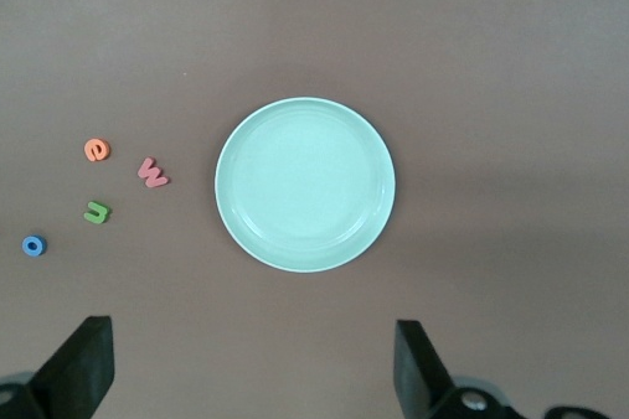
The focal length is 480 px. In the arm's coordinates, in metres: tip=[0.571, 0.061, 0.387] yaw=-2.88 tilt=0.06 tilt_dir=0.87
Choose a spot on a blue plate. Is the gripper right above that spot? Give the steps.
Blue plate: at (304, 175)
Where the gripper would land: (292, 158)
Gap right in the picture ~ 0.014 m
Gap up in the picture ~ -0.020 m
Picture right, in the arm's axes = (cos(yaw), sin(yaw)) = (cos(-2.88), sin(-2.88)) = (-0.966, -0.259)
Picture up, in the arm's axes = (-sin(yaw), cos(yaw)) = (0.259, -0.966)
Move = gap right * picture right + gap up * picture up = 0.014 * (-0.966, -0.259) + (-0.020) * (0.259, -0.966) = (-0.019, 0.016) m
Goal = tip + move = (0.571, 0.061) + (-0.019, 0.016) = (0.552, 0.077) m
Length of the move = sqrt((-0.019)**2 + 0.016**2) = 0.025 m
Lined up (within 0.02 m)? 0.025 >= 0.02, so no
